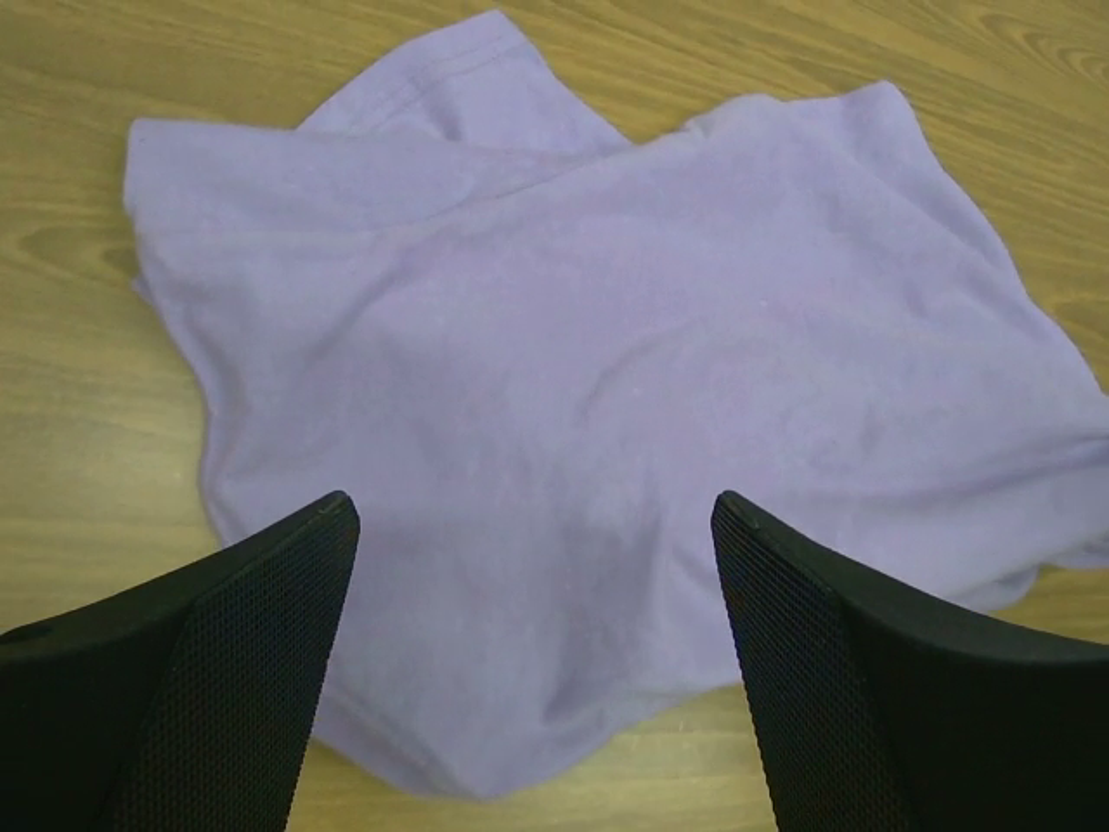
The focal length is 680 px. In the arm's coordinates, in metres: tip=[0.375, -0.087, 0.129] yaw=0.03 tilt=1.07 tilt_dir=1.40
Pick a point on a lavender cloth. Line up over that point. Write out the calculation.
Lavender cloth: pixel (475, 312)
Spot straight below the gripper: (443, 520)
Error right in the image ≈ 0.010 m
Error up in the image ≈ 0.080 m
Image right, in the arm's axes = (cos(yaw), sin(yaw)) = (cos(0.03), sin(0.03)) = (1.000, 0.030)
Image up, in the arm's axes = (-sin(yaw), cos(yaw)) = (-0.030, 1.000)
Move = error right · image right + error up · image up = 0.010 · (1.000, 0.030) + 0.080 · (-0.030, 1.000) = (0.008, 0.080) m
Goal = tip + move = (0.375, -0.087) + (0.008, 0.080) = (0.383, -0.007) m
Distance to move = √(0.008² + 0.080²) = 0.080 m
Lined up to begin with (within 0.02 m)? 0.080 ≥ 0.02, so no
